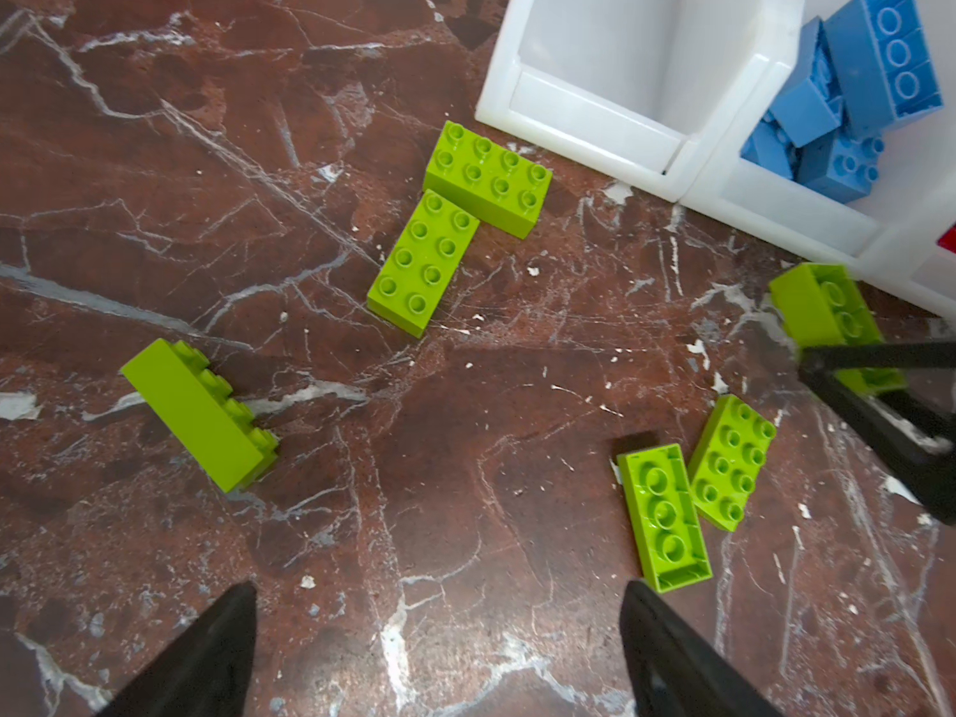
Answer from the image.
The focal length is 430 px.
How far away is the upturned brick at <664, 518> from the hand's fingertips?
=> 18.0 centimeters
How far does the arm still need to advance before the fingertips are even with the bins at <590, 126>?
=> 18.7 centimeters
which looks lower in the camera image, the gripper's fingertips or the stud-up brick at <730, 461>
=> the gripper's fingertips
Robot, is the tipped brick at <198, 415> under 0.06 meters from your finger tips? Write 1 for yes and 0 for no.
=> 0
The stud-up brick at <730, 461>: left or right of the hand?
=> right
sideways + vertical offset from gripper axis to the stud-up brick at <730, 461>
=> right by 16.3 centimeters; down by 6.2 centimeters
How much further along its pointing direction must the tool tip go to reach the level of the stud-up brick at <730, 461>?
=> 12.5 centimeters
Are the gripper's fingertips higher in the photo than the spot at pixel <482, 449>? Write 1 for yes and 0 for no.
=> 0
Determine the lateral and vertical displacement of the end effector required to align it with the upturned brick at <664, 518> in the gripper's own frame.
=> right by 12.2 centimeters; down by 8.1 centimeters
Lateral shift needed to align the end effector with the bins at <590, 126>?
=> right by 8.2 centimeters
